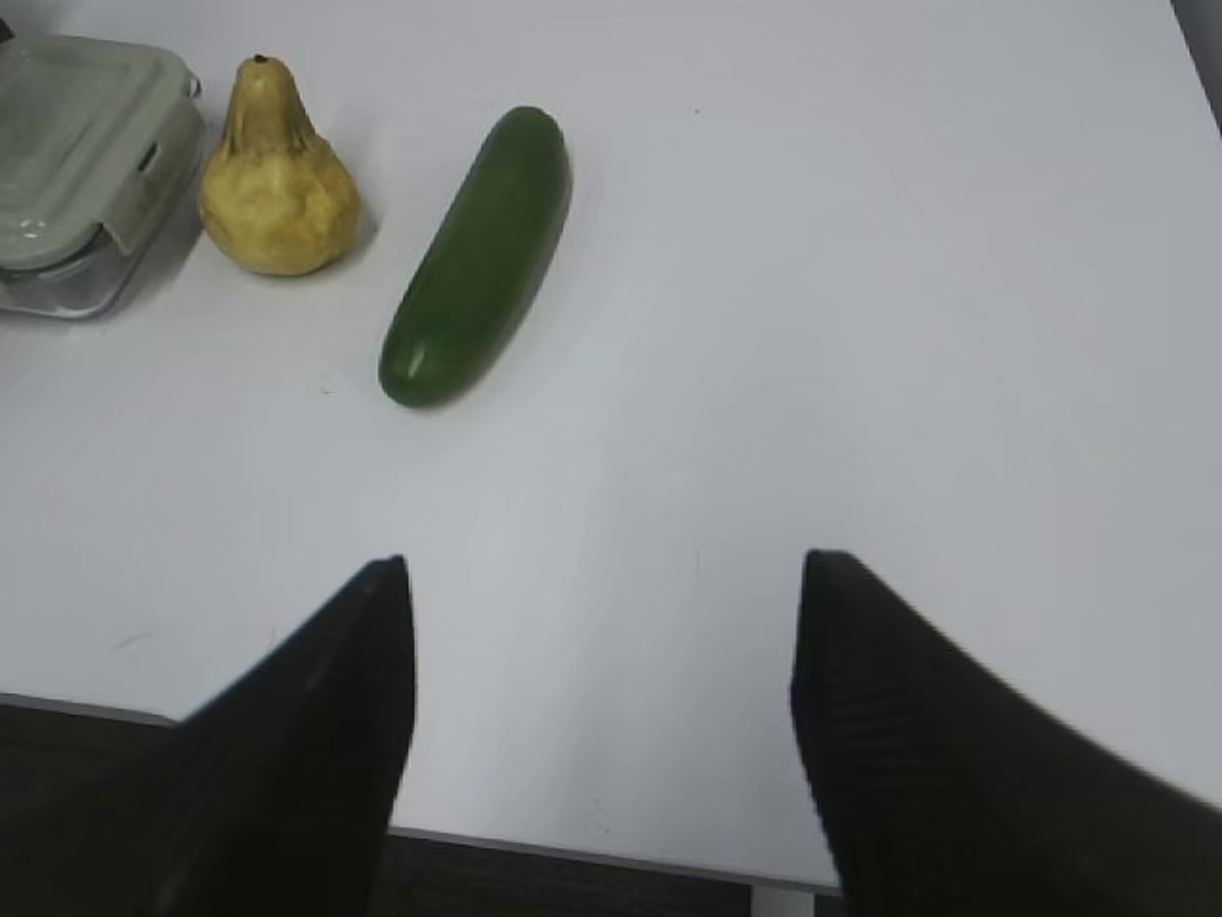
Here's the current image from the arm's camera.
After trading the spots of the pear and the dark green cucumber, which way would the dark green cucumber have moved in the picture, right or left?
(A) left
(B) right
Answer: (A)
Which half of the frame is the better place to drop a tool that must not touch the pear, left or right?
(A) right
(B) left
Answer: (A)
